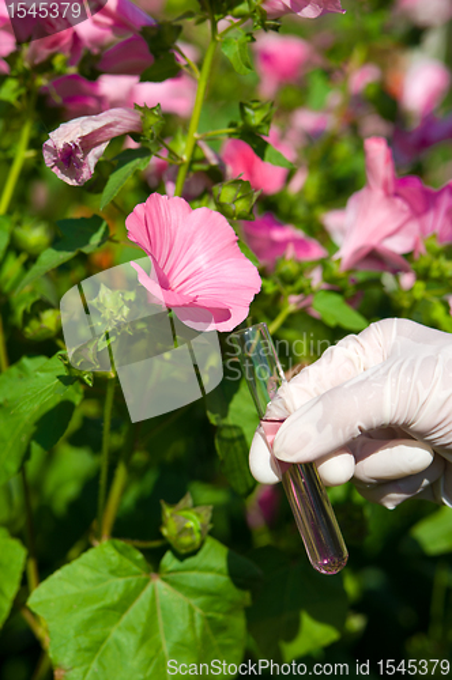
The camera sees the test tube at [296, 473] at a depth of 358 millimetres.
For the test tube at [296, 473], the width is 14 millimetres.
